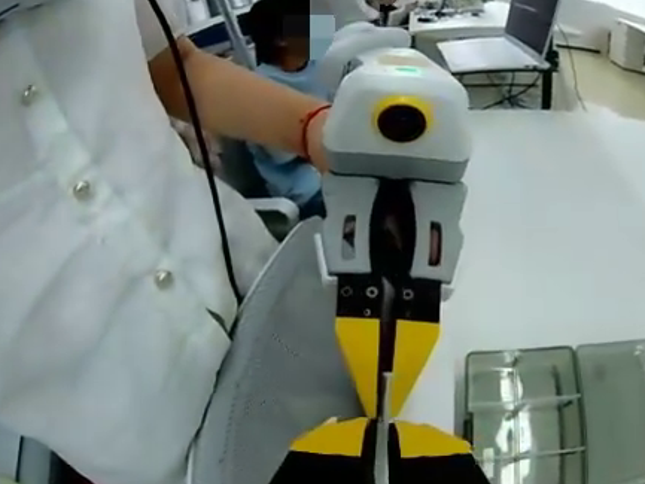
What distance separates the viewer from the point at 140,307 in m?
0.172

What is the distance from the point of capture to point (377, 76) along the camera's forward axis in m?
0.122

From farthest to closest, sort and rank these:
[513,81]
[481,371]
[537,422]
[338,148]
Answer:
[513,81]
[481,371]
[537,422]
[338,148]

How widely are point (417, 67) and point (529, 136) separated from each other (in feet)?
1.898

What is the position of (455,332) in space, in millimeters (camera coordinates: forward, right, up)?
(328, 151, -104)

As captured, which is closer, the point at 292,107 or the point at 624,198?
the point at 292,107

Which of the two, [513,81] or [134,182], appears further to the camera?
[513,81]

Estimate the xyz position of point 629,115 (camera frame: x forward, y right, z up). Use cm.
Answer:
(157.8, 252.6, 126.1)

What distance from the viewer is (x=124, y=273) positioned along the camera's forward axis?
167 millimetres

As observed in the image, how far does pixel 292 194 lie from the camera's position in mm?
1054

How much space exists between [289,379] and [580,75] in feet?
13.113

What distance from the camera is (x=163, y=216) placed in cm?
20.4

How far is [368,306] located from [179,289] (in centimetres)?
13.1

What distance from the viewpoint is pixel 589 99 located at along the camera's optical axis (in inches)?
73.92

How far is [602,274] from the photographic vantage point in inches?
11.44

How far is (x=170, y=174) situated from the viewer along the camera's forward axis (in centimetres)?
22.1

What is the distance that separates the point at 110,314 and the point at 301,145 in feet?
0.711

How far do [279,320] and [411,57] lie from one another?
9.48 inches

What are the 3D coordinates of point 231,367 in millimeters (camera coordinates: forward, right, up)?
(241, -79, -100)

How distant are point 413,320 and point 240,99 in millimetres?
268

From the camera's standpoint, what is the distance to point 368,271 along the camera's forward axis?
0.149 m

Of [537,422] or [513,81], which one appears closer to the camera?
[537,422]

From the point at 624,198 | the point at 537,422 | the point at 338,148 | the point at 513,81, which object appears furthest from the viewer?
the point at 513,81
